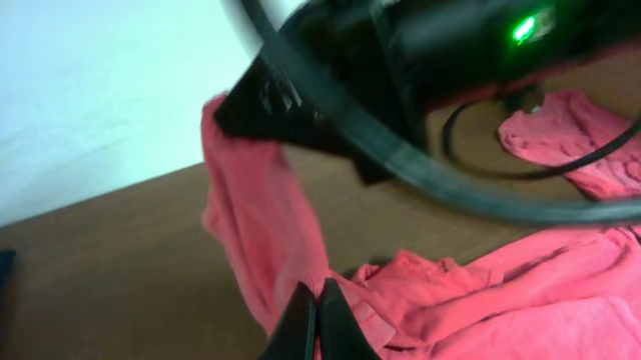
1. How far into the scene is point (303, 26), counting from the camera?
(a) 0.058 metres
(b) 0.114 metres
(b) 0.114 metres
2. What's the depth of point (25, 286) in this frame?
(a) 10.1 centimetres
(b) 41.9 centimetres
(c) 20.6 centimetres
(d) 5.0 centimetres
(b) 41.9 centimetres
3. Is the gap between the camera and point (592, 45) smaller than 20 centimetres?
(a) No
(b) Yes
(b) Yes
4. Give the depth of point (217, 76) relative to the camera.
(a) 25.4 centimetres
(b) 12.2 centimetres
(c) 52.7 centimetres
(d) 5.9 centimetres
(c) 52.7 centimetres
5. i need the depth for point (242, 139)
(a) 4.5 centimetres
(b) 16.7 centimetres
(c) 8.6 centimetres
(b) 16.7 centimetres
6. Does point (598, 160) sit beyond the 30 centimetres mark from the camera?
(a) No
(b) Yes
(b) Yes
